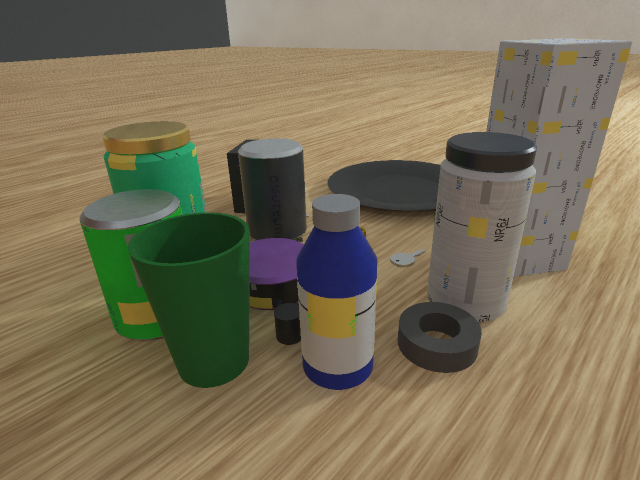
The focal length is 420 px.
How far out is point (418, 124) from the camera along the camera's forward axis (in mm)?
1049

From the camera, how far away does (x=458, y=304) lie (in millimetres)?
349

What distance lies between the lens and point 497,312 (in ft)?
1.156

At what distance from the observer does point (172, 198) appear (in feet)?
1.109

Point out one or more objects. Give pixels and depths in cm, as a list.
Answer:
- cap (287,323): 33.1 cm
- can (273,188): 46.2 cm
- key (405,259): 45.2 cm

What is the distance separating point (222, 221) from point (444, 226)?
0.173 meters

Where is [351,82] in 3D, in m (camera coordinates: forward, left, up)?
(1.813, -0.136, 0.681)

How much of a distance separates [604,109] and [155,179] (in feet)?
1.290

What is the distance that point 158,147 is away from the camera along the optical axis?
14.58 inches

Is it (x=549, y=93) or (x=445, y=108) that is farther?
(x=445, y=108)

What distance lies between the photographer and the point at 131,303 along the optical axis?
12.96 inches

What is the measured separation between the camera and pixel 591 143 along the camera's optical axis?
1.206 feet

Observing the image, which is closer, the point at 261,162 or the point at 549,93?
the point at 549,93

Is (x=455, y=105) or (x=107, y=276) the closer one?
(x=107, y=276)

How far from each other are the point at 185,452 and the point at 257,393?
2.34 inches

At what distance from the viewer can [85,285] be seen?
1.411 ft

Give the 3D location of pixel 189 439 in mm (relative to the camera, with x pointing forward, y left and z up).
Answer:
(266, 83, -127)

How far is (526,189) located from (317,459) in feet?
0.763
